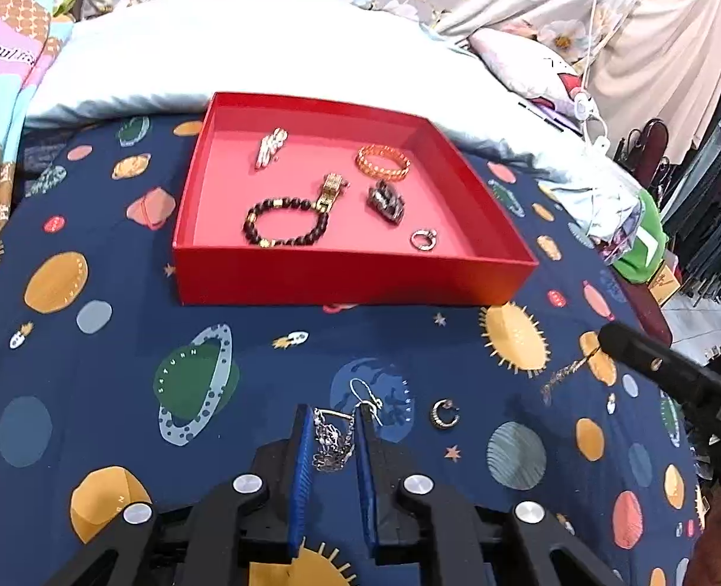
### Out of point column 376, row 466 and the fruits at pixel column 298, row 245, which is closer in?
Can't see any fruits.

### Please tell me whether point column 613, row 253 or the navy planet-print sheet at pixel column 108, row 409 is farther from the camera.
point column 613, row 253

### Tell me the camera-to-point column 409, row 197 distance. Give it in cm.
34.4

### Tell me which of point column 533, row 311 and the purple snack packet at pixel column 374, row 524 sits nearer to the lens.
Not visible.

